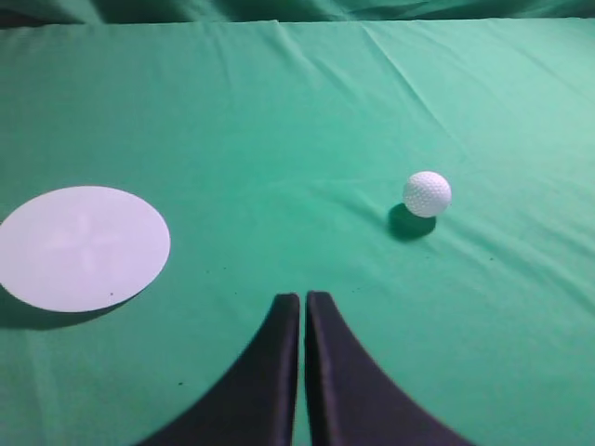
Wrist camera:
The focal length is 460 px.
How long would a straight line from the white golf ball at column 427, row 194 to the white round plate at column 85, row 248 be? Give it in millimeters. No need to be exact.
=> 267mm
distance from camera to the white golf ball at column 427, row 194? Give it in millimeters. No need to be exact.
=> 377mm
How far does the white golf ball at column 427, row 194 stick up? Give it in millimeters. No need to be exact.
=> 38mm
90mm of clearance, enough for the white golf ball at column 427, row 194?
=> yes
